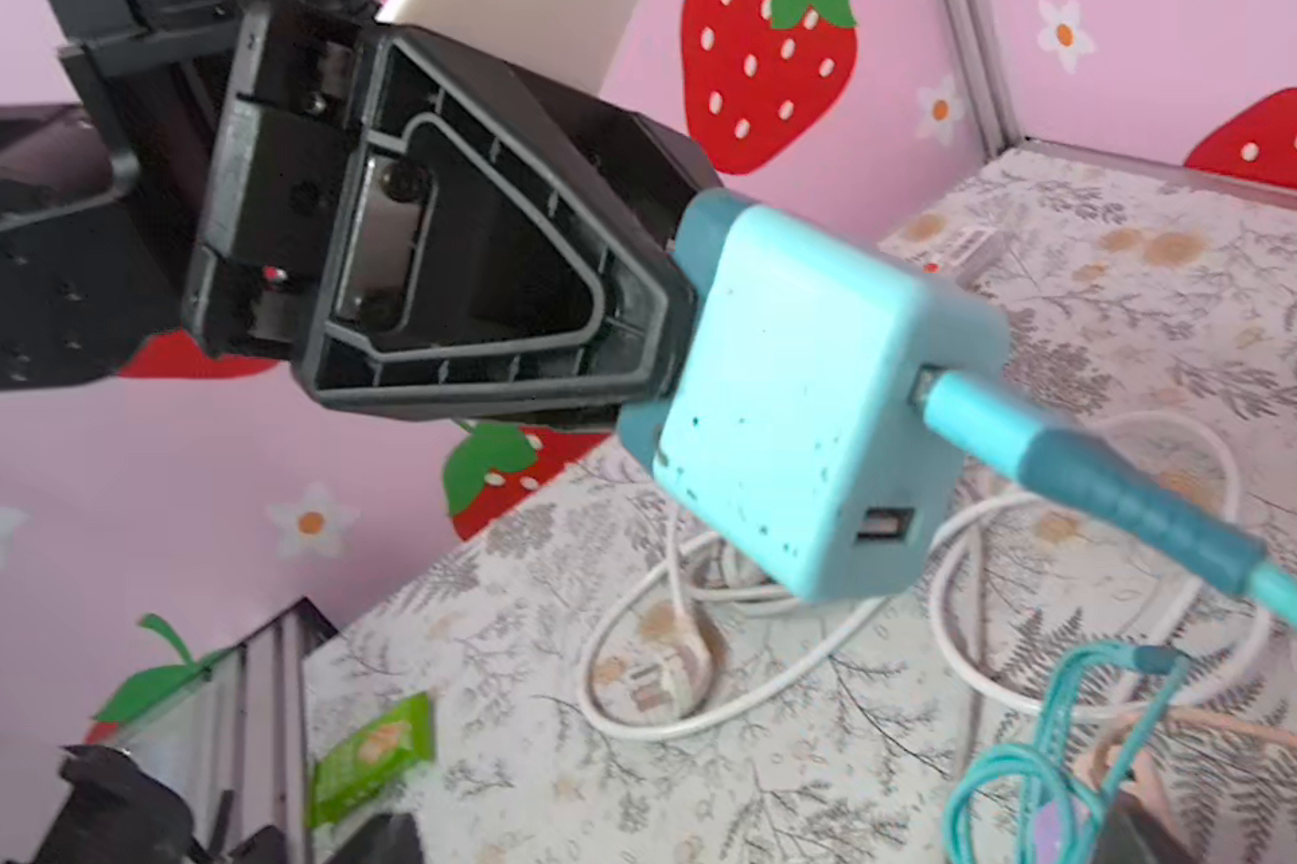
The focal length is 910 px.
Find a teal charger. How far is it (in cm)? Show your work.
Pixel: (786, 440)
Endpoints: (739, 548), (862, 249)
Size in pixels = √((862 - 739)² + (548 - 249)²) = 323 px
Actual size ≈ 3.9 cm
Distance from the camera = focal length · actual size / size in pixels = 910 · 3.9 / 323 = 11.0 cm
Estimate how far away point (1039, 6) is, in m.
0.762
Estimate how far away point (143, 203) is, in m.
0.228
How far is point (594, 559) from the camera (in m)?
0.621
